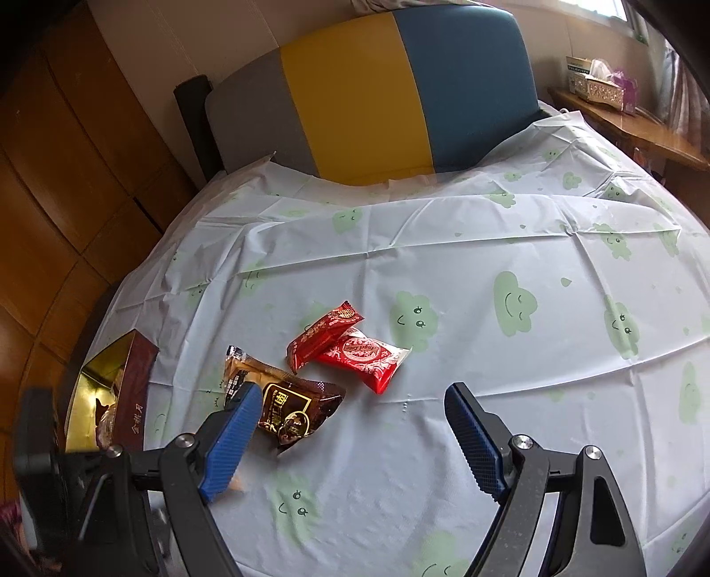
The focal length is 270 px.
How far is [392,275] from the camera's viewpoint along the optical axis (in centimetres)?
28.0

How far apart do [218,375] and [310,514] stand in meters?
0.18

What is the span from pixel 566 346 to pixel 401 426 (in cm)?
15.7

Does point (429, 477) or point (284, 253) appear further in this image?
point (284, 253)

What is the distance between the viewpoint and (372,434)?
0.644 ft

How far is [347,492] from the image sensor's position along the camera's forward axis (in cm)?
17.3

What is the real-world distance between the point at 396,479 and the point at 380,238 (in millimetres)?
256

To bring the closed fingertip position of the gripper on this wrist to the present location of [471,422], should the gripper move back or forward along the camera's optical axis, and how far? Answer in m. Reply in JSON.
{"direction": "back", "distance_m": 0.044}

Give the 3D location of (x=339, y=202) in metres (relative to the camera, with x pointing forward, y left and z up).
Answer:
(0.683, 0.035, 0.286)

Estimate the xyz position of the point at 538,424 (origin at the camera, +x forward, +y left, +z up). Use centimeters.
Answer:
(15.7, -13.9, -8.6)

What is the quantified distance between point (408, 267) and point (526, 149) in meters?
0.60

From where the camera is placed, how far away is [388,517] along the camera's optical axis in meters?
0.15

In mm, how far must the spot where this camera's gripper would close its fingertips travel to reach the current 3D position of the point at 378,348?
93

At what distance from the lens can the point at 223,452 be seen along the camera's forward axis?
74mm

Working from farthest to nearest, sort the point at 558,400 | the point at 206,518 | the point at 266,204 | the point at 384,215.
the point at 266,204 → the point at 384,215 → the point at 558,400 → the point at 206,518

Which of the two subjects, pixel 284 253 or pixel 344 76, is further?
pixel 344 76

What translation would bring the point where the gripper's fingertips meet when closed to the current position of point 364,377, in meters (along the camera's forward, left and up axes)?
(0.079, -0.008, -0.015)

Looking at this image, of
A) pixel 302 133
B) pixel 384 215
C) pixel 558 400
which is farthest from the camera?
pixel 302 133

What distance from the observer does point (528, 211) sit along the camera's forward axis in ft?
0.90

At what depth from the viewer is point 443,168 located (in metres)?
0.73

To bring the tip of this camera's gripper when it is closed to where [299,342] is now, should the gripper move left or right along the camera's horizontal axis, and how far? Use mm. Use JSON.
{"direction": "left", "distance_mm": 49}

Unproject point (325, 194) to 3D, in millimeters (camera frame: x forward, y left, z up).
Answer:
(697, 76, 317)

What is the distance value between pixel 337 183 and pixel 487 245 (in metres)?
0.63

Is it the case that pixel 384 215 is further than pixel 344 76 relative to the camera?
No

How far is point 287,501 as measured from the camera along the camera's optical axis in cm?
17.7

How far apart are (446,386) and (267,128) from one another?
3.065 ft

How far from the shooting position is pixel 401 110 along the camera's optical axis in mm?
625
